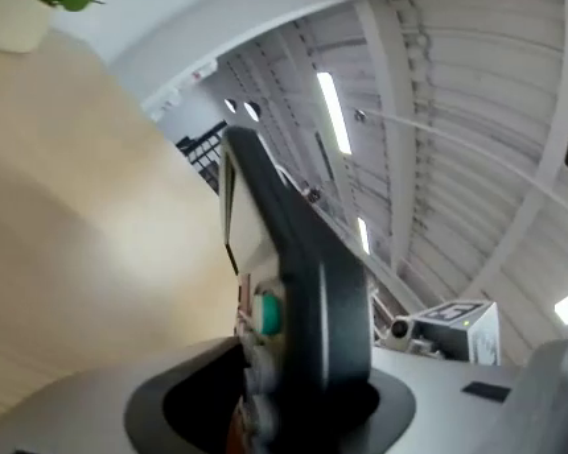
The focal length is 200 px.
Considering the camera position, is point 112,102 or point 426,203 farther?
point 426,203

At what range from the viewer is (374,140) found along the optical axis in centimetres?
288.4

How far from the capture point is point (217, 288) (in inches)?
12.55

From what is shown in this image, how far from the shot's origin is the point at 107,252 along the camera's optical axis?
142 millimetres

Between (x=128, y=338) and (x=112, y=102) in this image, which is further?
(x=112, y=102)

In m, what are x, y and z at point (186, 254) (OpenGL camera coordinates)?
(-0.155, -0.043, -0.291)

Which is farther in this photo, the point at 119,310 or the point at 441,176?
the point at 441,176

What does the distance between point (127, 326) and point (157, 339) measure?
0.107ft

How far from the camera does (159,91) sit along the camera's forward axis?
0.89 meters

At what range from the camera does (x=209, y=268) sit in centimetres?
33.7

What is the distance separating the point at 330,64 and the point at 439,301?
15.629 feet

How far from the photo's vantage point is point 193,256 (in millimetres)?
308

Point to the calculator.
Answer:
(304, 289)

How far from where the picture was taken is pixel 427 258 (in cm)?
343.4

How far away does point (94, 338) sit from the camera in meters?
0.09

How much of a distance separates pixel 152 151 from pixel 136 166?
0.485 ft

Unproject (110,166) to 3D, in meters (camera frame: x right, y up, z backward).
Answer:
(-0.237, 0.088, -0.210)

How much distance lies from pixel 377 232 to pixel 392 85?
3.36m
